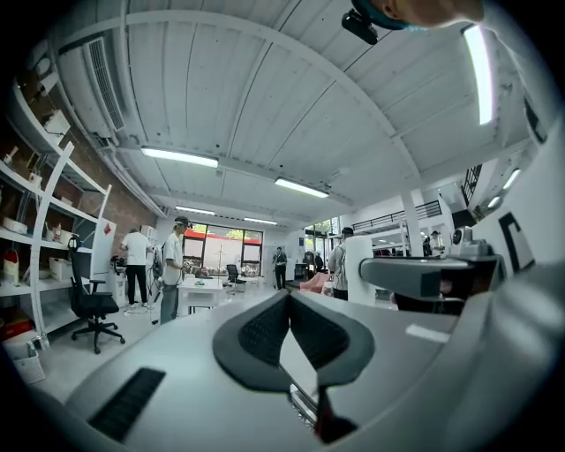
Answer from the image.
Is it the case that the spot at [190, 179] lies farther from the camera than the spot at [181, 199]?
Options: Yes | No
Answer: No
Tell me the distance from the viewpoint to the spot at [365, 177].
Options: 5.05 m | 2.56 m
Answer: 2.56 m
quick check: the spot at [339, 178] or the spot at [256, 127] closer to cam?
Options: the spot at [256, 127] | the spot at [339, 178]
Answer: the spot at [256, 127]
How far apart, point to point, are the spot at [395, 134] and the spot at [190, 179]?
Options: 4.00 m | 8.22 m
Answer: 4.00 m
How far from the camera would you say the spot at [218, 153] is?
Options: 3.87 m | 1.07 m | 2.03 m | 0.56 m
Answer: 2.03 m
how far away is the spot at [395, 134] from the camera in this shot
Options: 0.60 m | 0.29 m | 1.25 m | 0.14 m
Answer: 1.25 m
